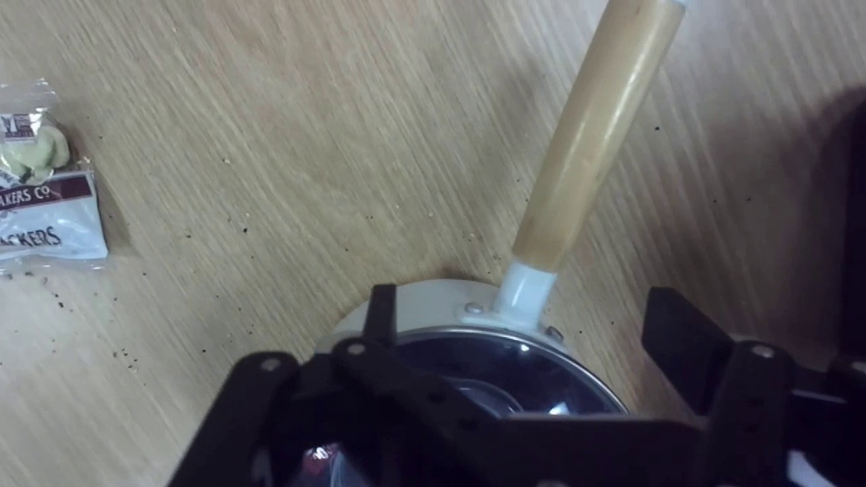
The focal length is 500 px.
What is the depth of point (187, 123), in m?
0.257
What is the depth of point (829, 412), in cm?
11.2
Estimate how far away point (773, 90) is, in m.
0.248
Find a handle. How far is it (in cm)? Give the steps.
Position in the image: (639, 24)
Edges: (562, 114), (622, 142)
Size in the image = √((622 − 562)² + (142 − 114)²) = 66 px
Real size ≈ 2.3 cm
Distance from the camera = focal length × real size ÷ size in the image = 500 × 2.3 ÷ 66 = 17.4 cm
